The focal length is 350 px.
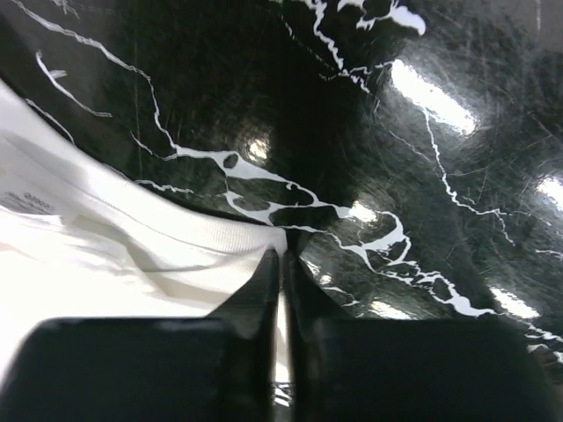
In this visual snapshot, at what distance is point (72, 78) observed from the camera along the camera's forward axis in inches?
4.55

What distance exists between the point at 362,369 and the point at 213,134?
0.345 ft

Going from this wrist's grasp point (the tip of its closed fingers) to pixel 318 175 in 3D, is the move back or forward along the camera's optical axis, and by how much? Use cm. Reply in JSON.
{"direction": "back", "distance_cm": 2.3}

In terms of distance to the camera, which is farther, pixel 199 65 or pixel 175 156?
pixel 175 156

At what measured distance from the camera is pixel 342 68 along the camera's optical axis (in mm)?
103

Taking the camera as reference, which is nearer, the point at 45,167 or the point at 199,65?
the point at 199,65

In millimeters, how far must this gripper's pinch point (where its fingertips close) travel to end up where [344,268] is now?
29

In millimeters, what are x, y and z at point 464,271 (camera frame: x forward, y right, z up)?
(145, 76, -24)

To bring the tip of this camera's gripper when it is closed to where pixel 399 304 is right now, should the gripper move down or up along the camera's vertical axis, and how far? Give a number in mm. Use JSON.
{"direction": "down", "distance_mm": 23}

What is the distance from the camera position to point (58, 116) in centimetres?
12.5

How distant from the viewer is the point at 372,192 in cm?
12.7

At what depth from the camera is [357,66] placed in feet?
0.335

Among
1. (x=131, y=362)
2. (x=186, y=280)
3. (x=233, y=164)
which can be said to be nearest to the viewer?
(x=131, y=362)

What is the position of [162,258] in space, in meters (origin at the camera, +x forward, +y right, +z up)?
(0.159, -0.057, -0.020)

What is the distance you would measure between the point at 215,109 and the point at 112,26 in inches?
1.52

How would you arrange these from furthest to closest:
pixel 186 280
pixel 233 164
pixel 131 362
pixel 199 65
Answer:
pixel 186 280 > pixel 233 164 > pixel 199 65 > pixel 131 362

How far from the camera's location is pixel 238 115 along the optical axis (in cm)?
11.6

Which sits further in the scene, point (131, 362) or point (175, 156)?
point (175, 156)

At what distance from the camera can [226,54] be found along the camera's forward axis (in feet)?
0.344

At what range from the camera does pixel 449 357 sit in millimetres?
32

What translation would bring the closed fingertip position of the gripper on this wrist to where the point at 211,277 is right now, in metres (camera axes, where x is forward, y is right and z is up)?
(0.011, -0.032, -0.010)

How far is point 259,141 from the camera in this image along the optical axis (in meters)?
0.121

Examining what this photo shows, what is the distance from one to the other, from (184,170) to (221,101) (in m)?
0.033

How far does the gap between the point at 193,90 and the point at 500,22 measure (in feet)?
0.299

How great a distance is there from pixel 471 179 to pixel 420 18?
56mm

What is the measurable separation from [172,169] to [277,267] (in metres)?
0.055

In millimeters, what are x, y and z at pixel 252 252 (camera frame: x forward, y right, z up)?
(150, -14, -16)
